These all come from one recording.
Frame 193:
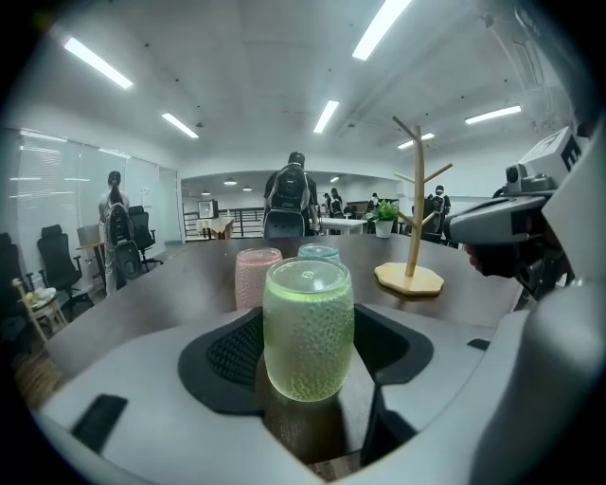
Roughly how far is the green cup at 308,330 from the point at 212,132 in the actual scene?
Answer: approx. 18.2 feet
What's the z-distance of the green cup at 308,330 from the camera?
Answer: approx. 0.2 feet
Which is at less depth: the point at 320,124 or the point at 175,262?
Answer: the point at 175,262
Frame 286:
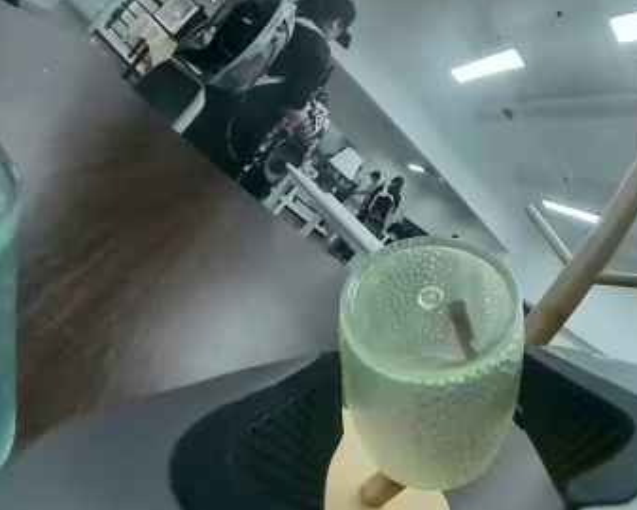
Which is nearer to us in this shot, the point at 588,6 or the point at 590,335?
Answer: the point at 588,6
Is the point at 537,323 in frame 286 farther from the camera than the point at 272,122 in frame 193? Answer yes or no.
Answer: no
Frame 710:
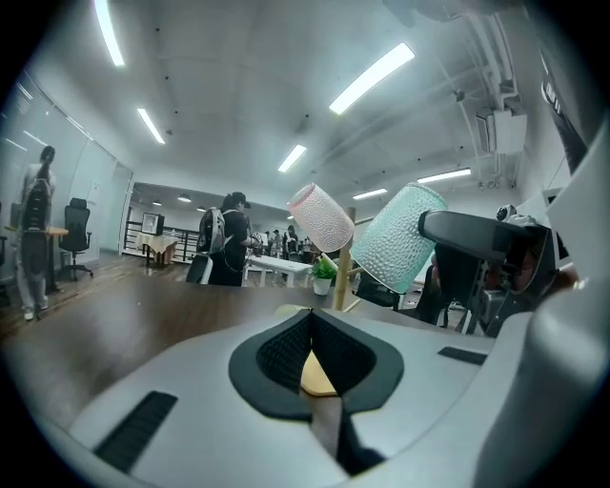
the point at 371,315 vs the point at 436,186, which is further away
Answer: the point at 436,186
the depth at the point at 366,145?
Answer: approx. 9.8 feet
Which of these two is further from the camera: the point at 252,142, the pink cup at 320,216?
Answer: the point at 252,142
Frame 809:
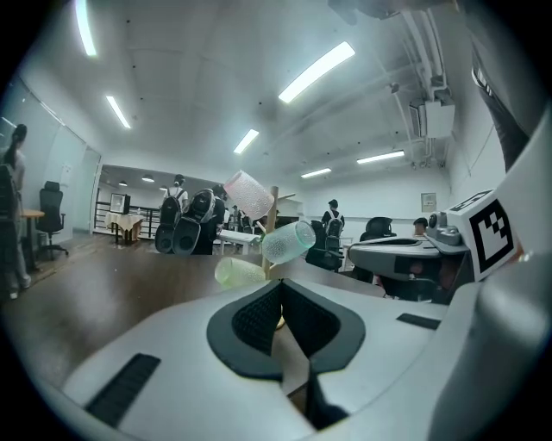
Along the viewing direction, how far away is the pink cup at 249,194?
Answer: approx. 0.9 feet
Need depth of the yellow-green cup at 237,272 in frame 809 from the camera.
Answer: approx. 0.8 feet
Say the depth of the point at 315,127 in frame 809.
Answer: approx. 9.9 feet
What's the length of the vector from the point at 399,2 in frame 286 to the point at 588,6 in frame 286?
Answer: approx. 9.3 feet
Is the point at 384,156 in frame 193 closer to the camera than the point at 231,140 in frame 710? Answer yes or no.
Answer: no
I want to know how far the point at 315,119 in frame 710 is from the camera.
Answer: approx. 8.3 feet
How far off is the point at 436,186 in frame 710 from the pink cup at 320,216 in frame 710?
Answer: approx. 17.9 feet
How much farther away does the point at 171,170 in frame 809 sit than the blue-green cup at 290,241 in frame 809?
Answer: approx. 10.2 feet
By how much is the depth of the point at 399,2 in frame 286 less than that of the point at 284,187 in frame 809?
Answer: 9.4 feet
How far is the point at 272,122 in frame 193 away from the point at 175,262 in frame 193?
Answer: approx. 15.3 feet
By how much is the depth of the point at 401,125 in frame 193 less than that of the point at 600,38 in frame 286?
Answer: 3.7 feet
